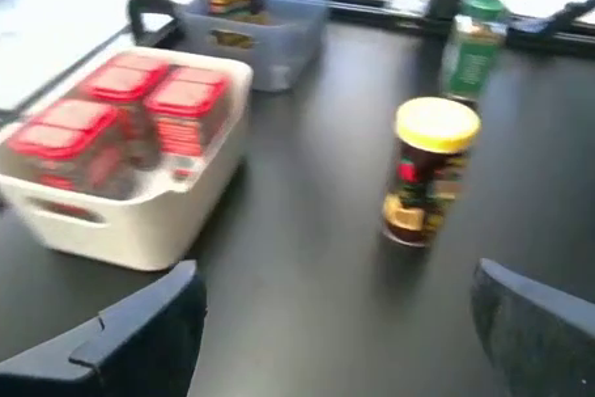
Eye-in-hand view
Input: Tool tip moves 18 centimeters along its heading. Still short of the green lid at pixel [484, 8] afterwards? Answer in JSON.
Output: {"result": true}
Input: Tool tip moves 40 centimeters along its heading. Still short of the white tray at pixel [144, 231] afterwards? Answer in JSON.
Output: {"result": false}
Input: Tool tip moves 80 centimeters along its heading. Still short of the green-lidded jar at pixel [479, 33] afterwards? Answer in JSON.
Output: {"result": false}
Input: In the image from the wrist camera, what shift lines the gripper up on the green lid at pixel [484, 8]? (in cm) Answer in JSON. Use signs: + is right and up.
Output: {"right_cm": 17.7, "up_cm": 10.4}
